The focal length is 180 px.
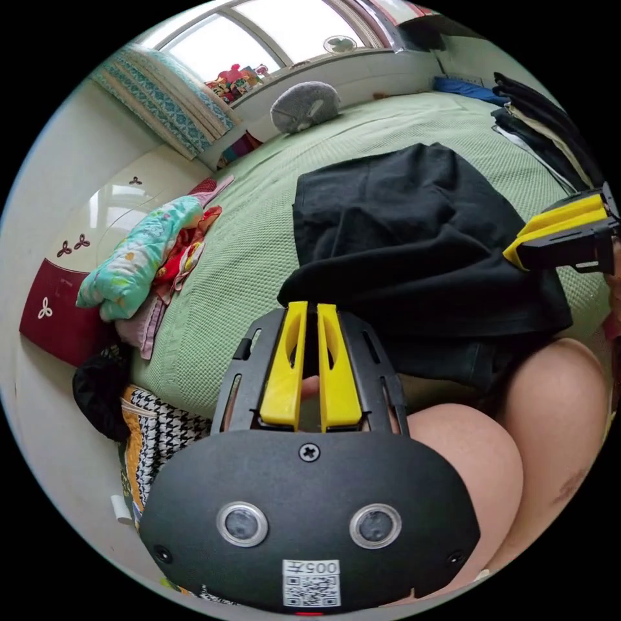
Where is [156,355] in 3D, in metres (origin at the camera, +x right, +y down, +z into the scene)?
(-0.379, 0.097, 0.335)

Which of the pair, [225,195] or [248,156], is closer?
[225,195]

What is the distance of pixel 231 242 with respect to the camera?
34.5 cm

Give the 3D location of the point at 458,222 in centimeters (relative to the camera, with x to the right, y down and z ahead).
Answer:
(15.5, -9.9, 14.0)

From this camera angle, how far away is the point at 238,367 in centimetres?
7.9

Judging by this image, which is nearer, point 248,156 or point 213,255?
point 213,255

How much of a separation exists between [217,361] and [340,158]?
46.1 centimetres

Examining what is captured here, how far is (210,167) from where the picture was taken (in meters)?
1.130

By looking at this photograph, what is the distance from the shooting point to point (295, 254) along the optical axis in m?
0.248

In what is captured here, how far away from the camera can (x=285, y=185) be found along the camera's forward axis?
35.0 centimetres

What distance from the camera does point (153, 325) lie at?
374mm

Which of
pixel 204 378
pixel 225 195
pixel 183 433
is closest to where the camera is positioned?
pixel 204 378

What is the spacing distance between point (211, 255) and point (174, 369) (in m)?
0.264

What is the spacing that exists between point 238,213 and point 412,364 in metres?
0.530

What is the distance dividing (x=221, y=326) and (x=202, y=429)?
0.333 meters

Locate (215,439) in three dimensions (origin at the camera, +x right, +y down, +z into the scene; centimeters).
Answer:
(-3.3, 4.2, 4.8)

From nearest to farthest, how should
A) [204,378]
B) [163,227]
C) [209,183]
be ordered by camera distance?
[204,378] → [163,227] → [209,183]

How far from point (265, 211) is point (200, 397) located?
374mm

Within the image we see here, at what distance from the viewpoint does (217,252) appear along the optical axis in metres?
0.367

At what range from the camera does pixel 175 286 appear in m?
0.409

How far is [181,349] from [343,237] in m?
0.351

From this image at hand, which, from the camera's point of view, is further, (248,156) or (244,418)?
(248,156)

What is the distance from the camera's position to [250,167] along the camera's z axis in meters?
0.698
